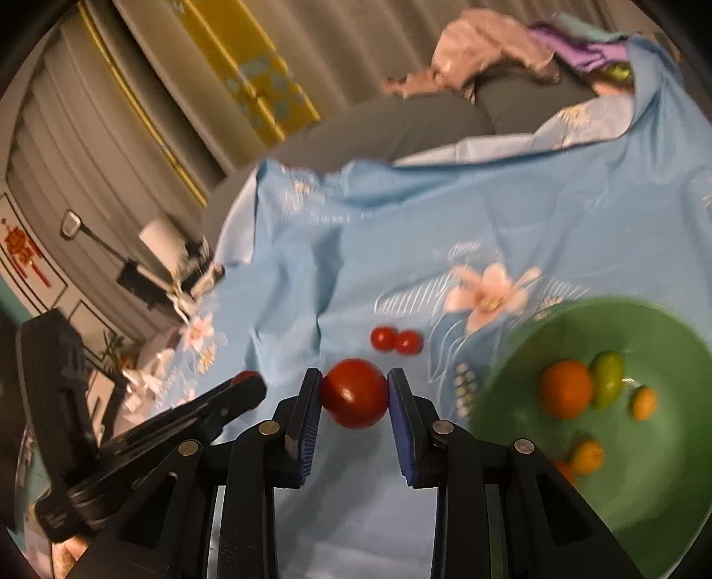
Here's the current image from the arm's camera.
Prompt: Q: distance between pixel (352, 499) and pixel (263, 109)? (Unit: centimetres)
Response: Somewhere around 107.3 centimetres.

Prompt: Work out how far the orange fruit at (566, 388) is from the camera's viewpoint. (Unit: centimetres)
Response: It's roughly 14.7 centimetres from the lens.

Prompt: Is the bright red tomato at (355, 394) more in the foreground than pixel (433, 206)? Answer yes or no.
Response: yes

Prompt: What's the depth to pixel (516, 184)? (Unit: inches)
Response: Close to 14.5 inches.

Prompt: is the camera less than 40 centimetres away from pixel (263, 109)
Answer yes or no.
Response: no

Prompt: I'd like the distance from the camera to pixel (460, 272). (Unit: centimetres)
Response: I'd say 27.4 centimetres.

